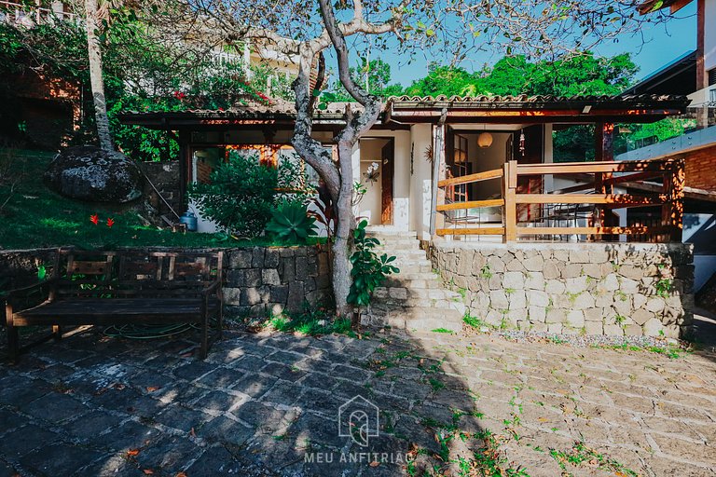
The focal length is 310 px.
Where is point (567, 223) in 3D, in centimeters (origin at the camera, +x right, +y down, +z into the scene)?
(511, -38, 751)

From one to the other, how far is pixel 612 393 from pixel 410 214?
17.4ft

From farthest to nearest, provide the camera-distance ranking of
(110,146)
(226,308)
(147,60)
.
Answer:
(147,60) > (110,146) > (226,308)

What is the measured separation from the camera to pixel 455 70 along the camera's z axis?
224 inches

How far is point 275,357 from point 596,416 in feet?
9.57

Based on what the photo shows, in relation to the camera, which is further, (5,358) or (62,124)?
(62,124)

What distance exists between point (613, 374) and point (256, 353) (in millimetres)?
3878

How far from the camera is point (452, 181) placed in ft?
18.2

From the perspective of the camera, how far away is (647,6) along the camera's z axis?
3986 mm

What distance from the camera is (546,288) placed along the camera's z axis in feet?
15.3

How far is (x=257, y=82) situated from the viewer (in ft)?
42.5

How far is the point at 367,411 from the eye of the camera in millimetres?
2383

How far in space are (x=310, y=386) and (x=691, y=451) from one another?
2.84 metres

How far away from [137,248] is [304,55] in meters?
3.34

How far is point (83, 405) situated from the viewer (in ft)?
7.55

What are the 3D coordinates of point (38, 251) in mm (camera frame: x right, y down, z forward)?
(-3708, 146, 3574)

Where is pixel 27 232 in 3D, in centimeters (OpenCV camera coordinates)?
(-461, -8, 429)

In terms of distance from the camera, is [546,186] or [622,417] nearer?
[622,417]

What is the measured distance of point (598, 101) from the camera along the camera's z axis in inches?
236

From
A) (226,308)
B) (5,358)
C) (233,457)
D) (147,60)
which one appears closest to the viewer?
(233,457)

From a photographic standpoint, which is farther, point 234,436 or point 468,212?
point 468,212

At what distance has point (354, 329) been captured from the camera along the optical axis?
427 cm

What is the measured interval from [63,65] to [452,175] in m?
11.8
